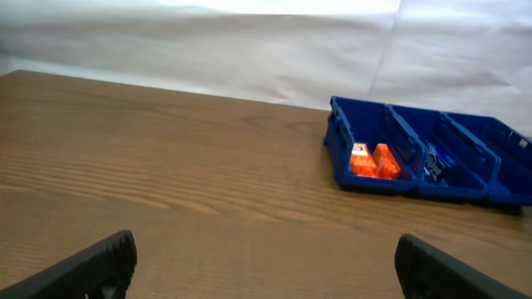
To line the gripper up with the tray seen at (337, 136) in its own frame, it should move 4 inches to the right and 3 inches down.
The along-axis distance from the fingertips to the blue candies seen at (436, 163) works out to 12 inches.
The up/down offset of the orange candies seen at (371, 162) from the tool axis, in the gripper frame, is 5 inches down.
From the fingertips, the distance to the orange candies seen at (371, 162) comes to 13 inches.
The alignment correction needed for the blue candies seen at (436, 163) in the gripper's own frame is 10 inches to the right and 5 inches down.
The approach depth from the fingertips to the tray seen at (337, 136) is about 12 inches.
